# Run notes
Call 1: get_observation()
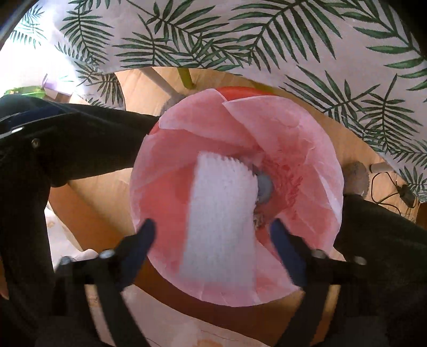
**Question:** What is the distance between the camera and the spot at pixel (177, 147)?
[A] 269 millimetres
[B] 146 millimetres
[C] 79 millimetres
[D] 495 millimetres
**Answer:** [A] 269 millimetres

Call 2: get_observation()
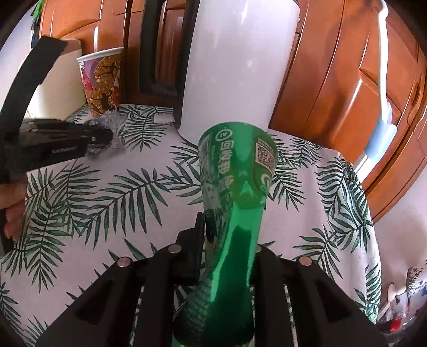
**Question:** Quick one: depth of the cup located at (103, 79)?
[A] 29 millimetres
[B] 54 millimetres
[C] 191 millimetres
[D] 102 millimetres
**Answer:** [C] 191 millimetres

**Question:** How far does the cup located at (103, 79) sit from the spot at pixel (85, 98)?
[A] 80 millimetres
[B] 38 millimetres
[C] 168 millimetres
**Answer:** [C] 168 millimetres

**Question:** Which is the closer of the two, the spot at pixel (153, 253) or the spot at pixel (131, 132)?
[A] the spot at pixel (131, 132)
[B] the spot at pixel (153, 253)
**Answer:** [B] the spot at pixel (153, 253)

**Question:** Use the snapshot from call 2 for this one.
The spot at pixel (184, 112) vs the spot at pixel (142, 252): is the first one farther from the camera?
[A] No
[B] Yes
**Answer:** [B] Yes

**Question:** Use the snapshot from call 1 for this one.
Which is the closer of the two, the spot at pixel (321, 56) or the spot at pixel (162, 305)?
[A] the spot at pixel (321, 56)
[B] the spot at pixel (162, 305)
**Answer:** [A] the spot at pixel (321, 56)

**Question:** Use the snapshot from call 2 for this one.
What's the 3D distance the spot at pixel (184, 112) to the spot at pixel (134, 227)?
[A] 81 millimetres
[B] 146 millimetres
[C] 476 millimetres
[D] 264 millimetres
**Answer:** [B] 146 millimetres

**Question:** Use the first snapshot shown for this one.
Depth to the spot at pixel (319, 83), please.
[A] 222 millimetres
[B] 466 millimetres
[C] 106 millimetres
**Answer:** [C] 106 millimetres

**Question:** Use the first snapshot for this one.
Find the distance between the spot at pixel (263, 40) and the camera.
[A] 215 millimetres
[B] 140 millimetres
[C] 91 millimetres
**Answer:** [C] 91 millimetres

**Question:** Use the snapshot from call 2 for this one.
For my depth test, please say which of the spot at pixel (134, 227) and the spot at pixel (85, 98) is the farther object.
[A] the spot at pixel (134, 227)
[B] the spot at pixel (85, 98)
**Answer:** [B] the spot at pixel (85, 98)

